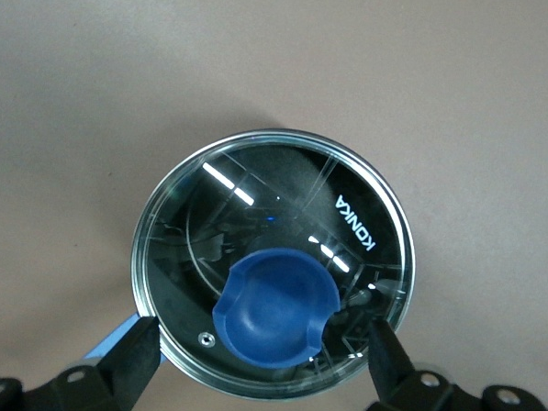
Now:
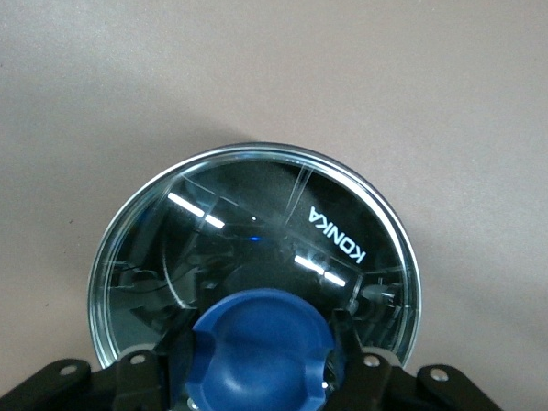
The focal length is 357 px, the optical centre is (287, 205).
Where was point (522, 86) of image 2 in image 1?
[530, 121]
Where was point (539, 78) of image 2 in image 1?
[546, 116]
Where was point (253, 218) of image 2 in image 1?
[277, 198]
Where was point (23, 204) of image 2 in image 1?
[71, 151]
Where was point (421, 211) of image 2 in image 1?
[422, 217]
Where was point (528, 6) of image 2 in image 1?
[547, 51]
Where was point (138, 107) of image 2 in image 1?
[188, 82]
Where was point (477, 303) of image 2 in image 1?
[458, 307]
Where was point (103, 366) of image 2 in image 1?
[137, 302]
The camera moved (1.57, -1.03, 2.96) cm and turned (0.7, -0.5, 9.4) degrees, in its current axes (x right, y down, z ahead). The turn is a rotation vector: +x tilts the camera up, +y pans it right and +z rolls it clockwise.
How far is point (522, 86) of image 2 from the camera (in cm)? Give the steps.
Match in image 1: (530, 121)
Lens distortion: small
Without the rotation = (530, 121) rotated by (-0.7, 0.5, -9.4) degrees = (517, 86)
Disparity in x = 517 − 522 = -5 px, too small to triangulate
Estimated depth ≈ 26.2 cm
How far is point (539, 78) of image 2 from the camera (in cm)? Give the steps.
Match in image 1: (546, 116)
Lens distortion: small
Without the rotation = (546, 116) rotated by (-0.7, 0.5, -9.4) degrees = (532, 79)
Disparity in x = 532 − 539 = -7 px, too small to triangulate
Estimated depth ≈ 26.1 cm
